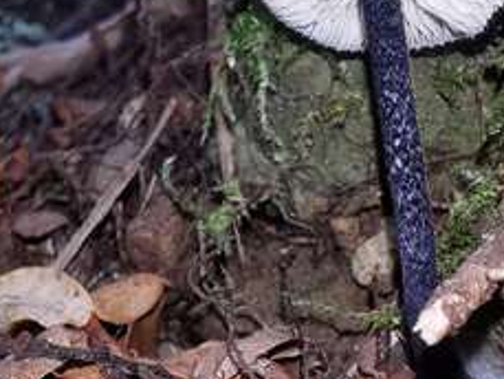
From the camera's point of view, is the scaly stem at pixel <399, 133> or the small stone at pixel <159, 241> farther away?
the small stone
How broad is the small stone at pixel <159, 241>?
1.2 cm
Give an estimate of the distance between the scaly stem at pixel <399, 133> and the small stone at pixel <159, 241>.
5.9 cm
